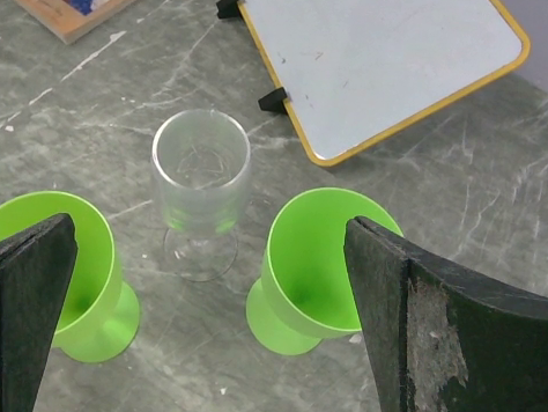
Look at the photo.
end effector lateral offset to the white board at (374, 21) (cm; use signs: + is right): +15
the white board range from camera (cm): 45
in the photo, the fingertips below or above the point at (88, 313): above
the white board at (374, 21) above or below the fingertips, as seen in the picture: above
